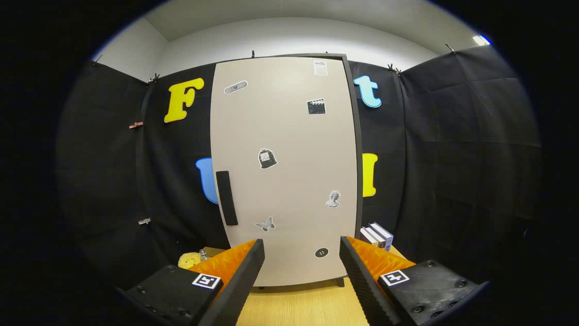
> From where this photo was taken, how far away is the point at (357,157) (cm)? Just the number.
36.8
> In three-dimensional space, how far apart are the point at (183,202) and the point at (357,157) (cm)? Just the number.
93.0
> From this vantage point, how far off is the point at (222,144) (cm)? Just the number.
34.6
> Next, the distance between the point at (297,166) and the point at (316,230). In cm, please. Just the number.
18.5
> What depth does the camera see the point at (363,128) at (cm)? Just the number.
85.6
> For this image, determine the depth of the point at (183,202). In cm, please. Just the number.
81.3
